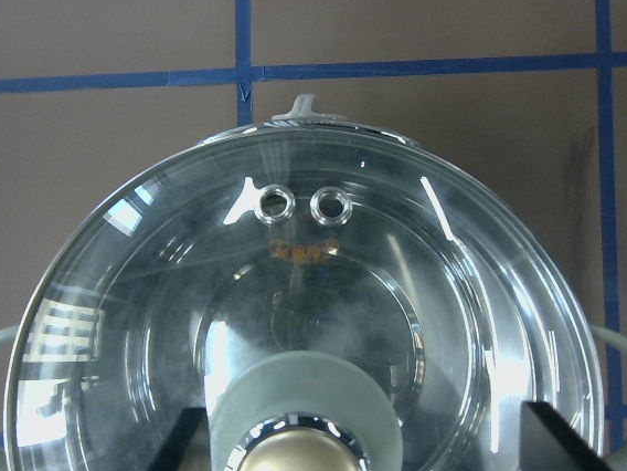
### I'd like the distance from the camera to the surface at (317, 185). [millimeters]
220 millimeters

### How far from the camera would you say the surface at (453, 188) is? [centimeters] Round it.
20 centimeters

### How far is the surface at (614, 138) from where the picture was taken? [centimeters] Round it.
33 centimeters

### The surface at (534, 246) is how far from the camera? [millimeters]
199 millimeters

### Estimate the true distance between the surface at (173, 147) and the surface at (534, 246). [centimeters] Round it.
24 centimeters

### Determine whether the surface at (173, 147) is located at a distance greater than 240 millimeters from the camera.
yes

